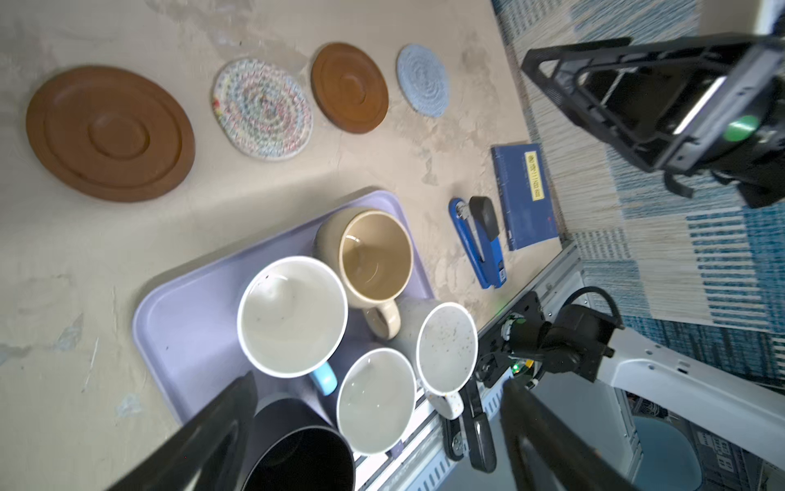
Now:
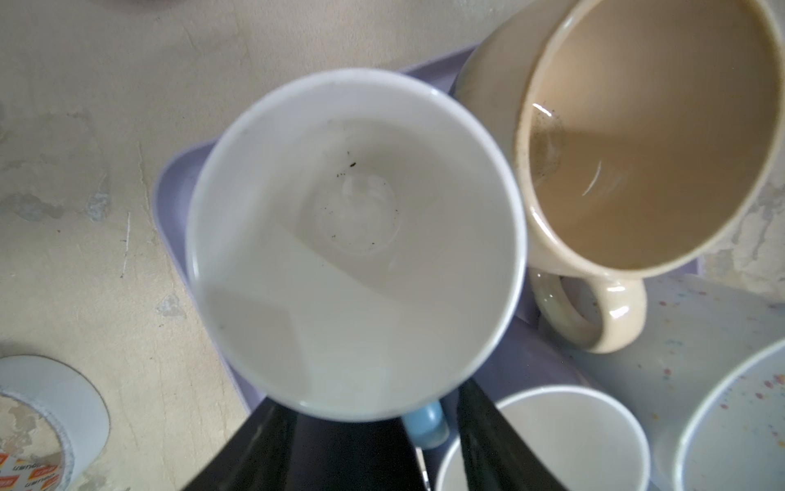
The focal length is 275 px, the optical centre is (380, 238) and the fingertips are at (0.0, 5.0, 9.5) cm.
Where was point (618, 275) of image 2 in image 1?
[385, 301]
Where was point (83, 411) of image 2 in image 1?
out of view
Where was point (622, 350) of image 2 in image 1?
[397, 334]
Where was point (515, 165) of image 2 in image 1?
[340, 275]
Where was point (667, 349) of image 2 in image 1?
[409, 326]
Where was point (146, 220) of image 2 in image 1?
[113, 340]
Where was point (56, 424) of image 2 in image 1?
out of view
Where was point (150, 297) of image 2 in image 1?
[110, 401]
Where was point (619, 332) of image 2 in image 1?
[394, 325]
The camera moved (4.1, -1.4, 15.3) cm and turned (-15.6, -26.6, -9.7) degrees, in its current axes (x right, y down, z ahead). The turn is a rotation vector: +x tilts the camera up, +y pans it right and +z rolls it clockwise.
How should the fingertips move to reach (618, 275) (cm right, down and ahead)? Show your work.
Match in image 1: (385, 301)
Lens distortion: small
With the camera's turn undone = (385, 301) rotated by (15.6, 26.6, 9.7) degrees = (516, 239)
Shift in x = 516 - 618 = -102 px
Pixels from centre = 516 - 380 = 136 px
Depth = (focal length · move right - pixels from centre · move ahead) / shift = (275 · 4.1 - 136 · 15.3) / (-102) = (1127.5 - 2080.8) / (-102) = -953.3 / (-102) = 9.3 cm
Right of the camera = (x - centre x) · depth / focal length = (618 - 380) · 9.3 / 275 = 8.0 cm
Down from the camera = (y - centre y) · depth / focal length = (275 - 238) · 9.3 / 275 = 1.3 cm
From the fingertips = (right, down, depth) - fingertips = (8.0, 1.3, 9.3) - (0.0, 5.0, 9.5) = (8.0, -3.7, -0.2) cm
If I closed now, would that point be between the fingertips? no
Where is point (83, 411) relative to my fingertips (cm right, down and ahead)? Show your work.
Match in image 1: out of view, so can't triangulate
Depth ≈ 17.3 cm
Right of the camera ≈ -18.7 cm
Down from the camera ≈ 10.3 cm
From the fingertips = (right, down, depth) - fingertips = (-18.7, 10.3, 17.3) - (0.0, 5.0, 9.5) = (-18.7, 5.3, 7.8) cm
If I closed now, would that point be between the fingertips? no
